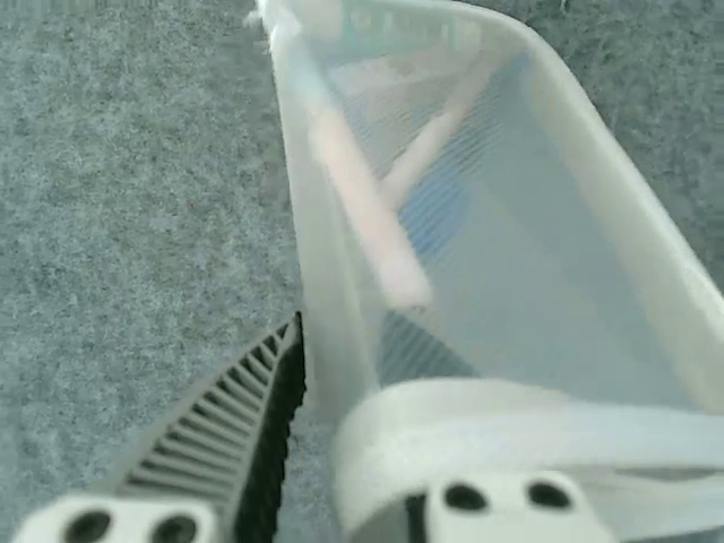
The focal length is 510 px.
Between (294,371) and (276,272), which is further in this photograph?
(276,272)

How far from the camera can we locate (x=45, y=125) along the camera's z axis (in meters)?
0.22

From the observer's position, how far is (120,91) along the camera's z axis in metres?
0.22

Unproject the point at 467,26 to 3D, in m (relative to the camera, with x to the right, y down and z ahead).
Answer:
(0.038, -0.089, 0.184)

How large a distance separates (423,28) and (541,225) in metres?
0.08

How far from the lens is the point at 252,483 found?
0.217 feet

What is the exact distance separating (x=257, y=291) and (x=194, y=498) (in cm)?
17.1

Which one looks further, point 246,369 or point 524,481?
point 246,369

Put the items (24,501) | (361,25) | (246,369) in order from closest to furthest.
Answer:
(246,369), (361,25), (24,501)

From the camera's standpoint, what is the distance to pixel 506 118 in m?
0.19

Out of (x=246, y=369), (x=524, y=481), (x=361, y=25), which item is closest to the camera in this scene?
(x=524, y=481)

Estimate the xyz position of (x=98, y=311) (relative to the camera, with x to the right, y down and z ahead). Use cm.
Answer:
(-11.7, 1.6, 22.9)

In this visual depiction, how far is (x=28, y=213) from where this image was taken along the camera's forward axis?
225 mm

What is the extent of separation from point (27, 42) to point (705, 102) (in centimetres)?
29.2

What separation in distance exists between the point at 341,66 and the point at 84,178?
12.5 centimetres

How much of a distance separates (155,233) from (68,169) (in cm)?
4.6

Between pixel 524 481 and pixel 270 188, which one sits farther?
pixel 270 188

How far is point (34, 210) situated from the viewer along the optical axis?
22.5 centimetres

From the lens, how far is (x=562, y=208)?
0.18m

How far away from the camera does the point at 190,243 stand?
0.23 metres

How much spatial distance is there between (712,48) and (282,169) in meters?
0.19

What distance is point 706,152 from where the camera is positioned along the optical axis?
22.1cm

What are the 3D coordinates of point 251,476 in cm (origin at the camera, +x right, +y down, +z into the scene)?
(-1.4, 2.6, 6.6)
